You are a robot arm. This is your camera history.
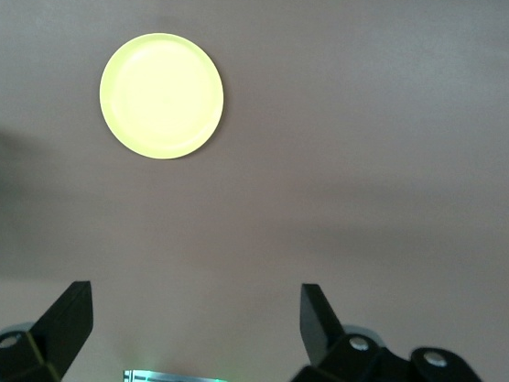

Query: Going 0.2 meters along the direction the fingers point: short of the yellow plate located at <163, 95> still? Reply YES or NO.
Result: YES
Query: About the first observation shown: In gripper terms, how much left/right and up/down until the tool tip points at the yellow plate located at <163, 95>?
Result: left: 0.077 meters, up: 0.118 meters
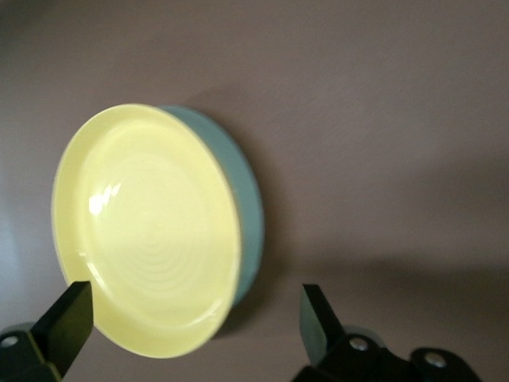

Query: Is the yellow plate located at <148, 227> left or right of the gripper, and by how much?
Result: left: 0.047 meters
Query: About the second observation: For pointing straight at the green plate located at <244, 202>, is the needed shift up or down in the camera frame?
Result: up
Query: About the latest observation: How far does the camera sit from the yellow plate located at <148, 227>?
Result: 0.280 meters
